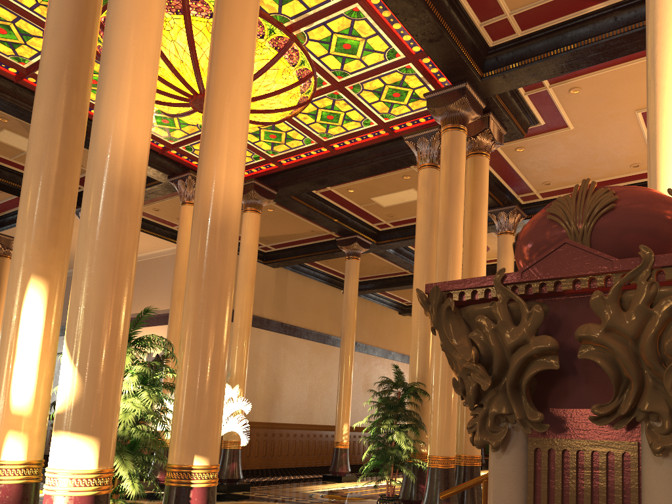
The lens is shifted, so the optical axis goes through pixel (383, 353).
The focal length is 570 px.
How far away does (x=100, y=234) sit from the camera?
3444 millimetres

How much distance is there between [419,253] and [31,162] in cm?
570

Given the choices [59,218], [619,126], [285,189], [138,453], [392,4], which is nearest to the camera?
[59,218]

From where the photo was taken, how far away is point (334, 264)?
17.4 m

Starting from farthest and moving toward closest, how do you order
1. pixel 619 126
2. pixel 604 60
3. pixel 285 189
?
pixel 285 189, pixel 619 126, pixel 604 60

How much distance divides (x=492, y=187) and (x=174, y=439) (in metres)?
9.04

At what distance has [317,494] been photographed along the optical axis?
10554mm

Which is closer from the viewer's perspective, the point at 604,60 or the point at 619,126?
the point at 604,60

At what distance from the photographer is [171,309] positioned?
10.6 metres

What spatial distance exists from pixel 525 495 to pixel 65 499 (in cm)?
316

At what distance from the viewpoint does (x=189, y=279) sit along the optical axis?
13.6 feet

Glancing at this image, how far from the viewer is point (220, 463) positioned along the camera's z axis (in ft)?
34.4

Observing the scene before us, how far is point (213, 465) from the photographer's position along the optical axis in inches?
159

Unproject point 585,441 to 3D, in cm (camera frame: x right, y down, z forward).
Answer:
(29, 13, 82)

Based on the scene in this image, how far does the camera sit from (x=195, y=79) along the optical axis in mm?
7442

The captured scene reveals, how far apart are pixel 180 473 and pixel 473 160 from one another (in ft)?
21.3

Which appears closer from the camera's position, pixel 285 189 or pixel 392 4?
pixel 392 4

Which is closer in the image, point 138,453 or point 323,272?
point 138,453

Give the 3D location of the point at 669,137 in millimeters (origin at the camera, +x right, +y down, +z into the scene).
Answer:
(1251, -949, 2503)

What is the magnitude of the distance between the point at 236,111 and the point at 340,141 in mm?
5812

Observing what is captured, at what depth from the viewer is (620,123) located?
9.07m

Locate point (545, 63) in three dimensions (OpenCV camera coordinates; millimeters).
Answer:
(2033, -3674, 7220)

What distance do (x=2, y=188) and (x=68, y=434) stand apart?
11429mm
